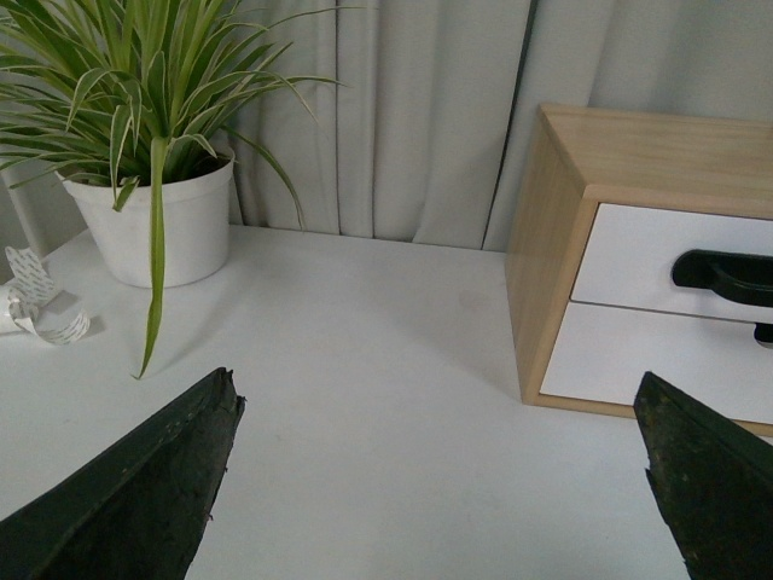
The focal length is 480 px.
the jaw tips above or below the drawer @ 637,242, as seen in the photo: below
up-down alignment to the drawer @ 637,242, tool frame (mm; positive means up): -69
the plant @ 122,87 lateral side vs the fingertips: left
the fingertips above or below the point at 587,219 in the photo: below
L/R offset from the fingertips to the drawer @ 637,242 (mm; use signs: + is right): 168
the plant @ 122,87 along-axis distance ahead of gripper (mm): 325
